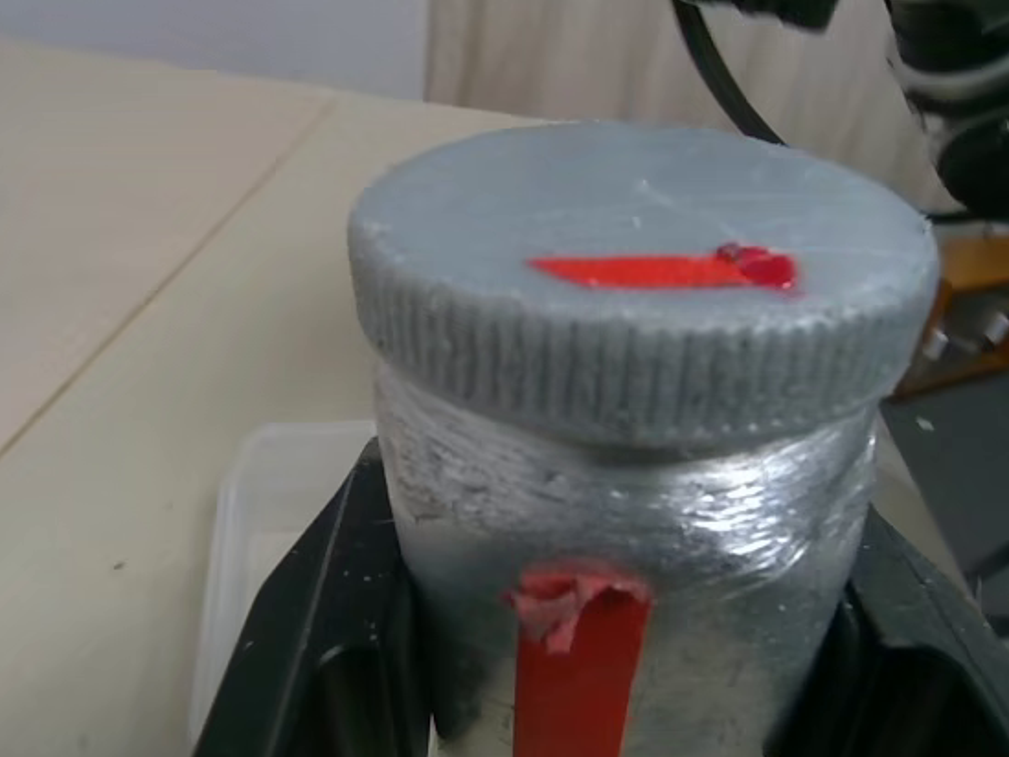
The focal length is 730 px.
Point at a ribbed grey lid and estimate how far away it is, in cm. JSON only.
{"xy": [623, 366], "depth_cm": 5.1}
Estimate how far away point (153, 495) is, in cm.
26.7
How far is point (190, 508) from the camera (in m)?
0.26
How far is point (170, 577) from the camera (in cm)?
23.9
